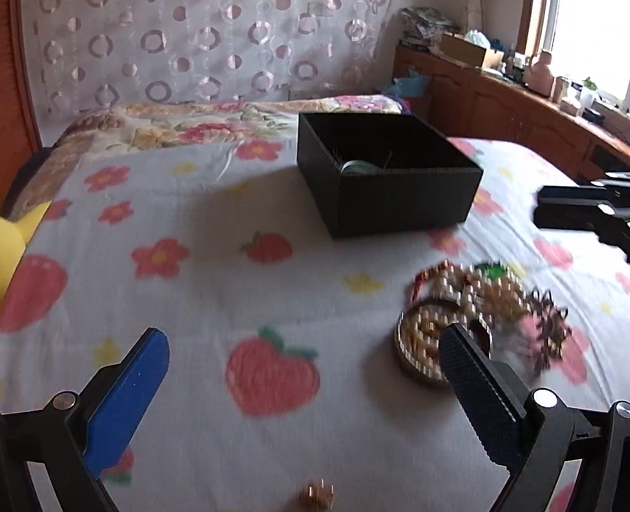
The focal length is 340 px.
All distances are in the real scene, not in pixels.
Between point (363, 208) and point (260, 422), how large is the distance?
0.16m

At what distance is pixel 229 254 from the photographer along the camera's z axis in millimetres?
229

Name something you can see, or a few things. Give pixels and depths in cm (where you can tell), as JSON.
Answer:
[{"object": "black open box", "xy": [387, 185], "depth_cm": 22.6}, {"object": "cluttered wooden cabinet", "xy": [523, 103], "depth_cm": 121.3}, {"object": "round beaded bracelet", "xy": [420, 344]}, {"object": "small gold earring", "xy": [316, 496], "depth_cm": 11.7}]

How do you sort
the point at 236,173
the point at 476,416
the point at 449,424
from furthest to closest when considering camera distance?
1. the point at 236,173
2. the point at 449,424
3. the point at 476,416

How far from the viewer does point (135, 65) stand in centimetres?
150.8

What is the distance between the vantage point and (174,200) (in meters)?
0.27

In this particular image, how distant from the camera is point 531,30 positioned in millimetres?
1337

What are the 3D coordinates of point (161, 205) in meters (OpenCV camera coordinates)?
(-0.132, -0.042, 0.265)

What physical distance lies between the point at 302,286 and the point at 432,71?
6.588 ft

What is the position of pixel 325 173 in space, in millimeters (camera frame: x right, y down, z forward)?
(8, -61, 244)

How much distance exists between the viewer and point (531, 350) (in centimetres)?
18.3

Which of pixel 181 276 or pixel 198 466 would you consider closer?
pixel 198 466

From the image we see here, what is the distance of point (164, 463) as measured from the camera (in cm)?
12.1

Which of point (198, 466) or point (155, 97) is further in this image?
point (155, 97)

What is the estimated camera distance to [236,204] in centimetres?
27.5

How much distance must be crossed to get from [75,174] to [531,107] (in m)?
1.64

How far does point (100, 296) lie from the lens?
0.19 metres

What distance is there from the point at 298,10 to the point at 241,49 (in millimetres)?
427
